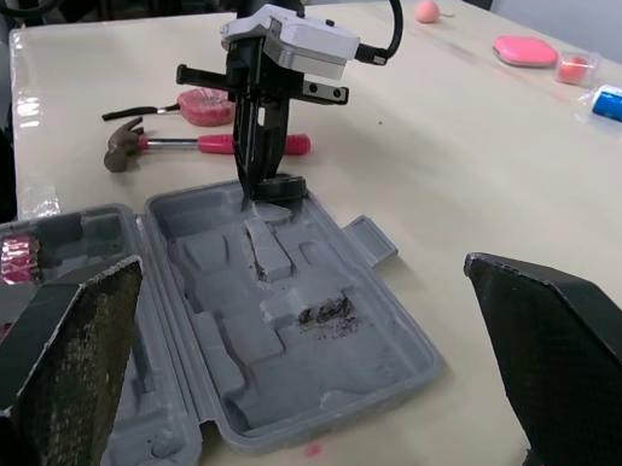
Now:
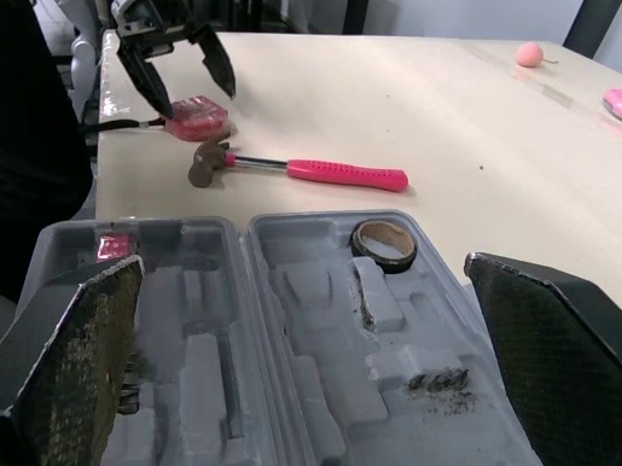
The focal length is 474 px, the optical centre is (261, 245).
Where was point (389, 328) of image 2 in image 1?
[280, 276]
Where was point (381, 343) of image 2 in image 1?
[274, 290]
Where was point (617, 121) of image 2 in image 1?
[505, 65]
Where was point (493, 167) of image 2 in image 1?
[391, 121]
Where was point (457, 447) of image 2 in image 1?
[339, 365]
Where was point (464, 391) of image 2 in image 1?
[348, 317]
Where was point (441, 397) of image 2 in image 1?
[329, 325]
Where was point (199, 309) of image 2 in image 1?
hidden
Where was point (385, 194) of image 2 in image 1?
[289, 158]
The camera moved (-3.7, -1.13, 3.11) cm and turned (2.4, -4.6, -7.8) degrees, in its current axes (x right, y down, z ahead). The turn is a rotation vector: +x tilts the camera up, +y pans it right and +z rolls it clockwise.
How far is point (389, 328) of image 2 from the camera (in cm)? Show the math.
In image 1: (280, 276)
Lens distortion: small
Without the rotation = (280, 276) rotated by (-2.4, 4.6, 7.8) degrees = (313, 301)
Parallax in x = 313 - 389 = -76 px
Pixels from centre = 313 - 261 = 52 px
Depth = (focal length * move right - pixels from centre * move ahead) / parallax = (474 * (-3.7) - 52 * 3.11) / (-76) = (-1753.8 - 161.72) / (-76) = -1915.52 / (-76) = 25.2 cm
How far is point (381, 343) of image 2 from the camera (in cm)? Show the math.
In image 1: (274, 290)
Lens distortion: small
Without the rotation = (274, 290) rotated by (-2.4, 4.6, 7.8) degrees = (305, 314)
Parallax in x = 305 - 381 = -76 px
Pixels from centre = 305 - 261 = 44 px
Depth = (focal length * move right - pixels from centre * move ahead) / parallax = (474 * (-3.7) - 44 * 3.11) / (-76) = (-1753.8 - 136.84) / (-76) = -1890.64 / (-76) = 24.9 cm
